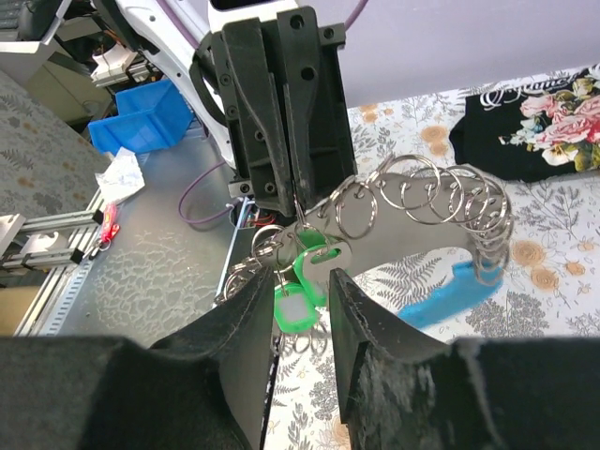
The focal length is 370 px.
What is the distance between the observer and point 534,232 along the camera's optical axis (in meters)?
0.503

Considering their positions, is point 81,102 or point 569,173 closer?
point 569,173

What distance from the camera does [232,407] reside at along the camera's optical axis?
0.066 metres

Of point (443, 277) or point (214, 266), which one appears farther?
point (214, 266)

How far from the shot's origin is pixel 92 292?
0.731 metres

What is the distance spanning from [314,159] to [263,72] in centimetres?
5.3

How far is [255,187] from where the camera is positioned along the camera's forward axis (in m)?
0.210

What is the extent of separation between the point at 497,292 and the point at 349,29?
1.809 ft

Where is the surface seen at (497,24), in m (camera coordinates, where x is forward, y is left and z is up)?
(0.658, -0.352, 0.371)

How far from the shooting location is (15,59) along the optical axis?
207.6cm

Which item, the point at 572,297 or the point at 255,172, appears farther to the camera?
the point at 572,297

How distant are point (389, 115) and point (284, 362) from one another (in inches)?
20.16

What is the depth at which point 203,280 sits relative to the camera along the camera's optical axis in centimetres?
64.7

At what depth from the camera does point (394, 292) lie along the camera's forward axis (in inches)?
20.54

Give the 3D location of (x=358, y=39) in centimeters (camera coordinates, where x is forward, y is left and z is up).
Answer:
(72.2, -10.9, 37.5)

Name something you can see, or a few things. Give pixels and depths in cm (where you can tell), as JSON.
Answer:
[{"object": "black floral cloth", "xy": [525, 122], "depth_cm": 57.5}, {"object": "keyring", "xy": [412, 238]}, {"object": "table", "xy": [562, 272], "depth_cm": 46.2}, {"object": "keys", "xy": [292, 307]}]

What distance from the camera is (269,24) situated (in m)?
0.199

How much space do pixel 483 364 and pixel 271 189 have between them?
0.184 metres
